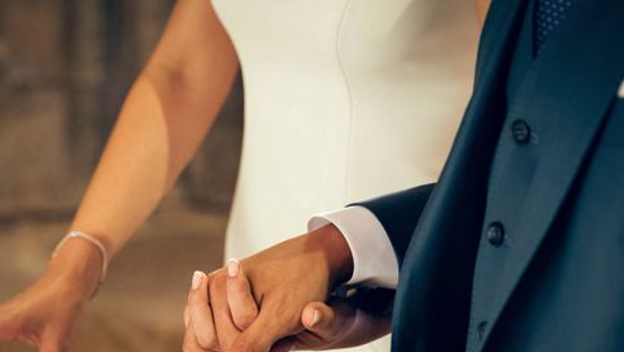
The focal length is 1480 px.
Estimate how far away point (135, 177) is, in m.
1.70
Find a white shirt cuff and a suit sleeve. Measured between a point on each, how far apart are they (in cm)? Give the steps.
White shirt cuff: pixel (363, 246), depth: about 134.3 cm
Suit sleeve: pixel (400, 214), depth: about 136.5 cm
Offset across the image: about 4.6 cm
Depth offset = 136.5 - 134.3 = 2.2 cm
Straight-line distance = sqrt(offset across the image^2 + depth offset^2) = sqrt(4.6^2 + 2.2^2) = 5.1 cm
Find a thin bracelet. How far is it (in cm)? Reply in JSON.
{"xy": [92, 242], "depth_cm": 163.4}
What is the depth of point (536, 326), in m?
1.15
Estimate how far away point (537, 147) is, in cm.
112.6
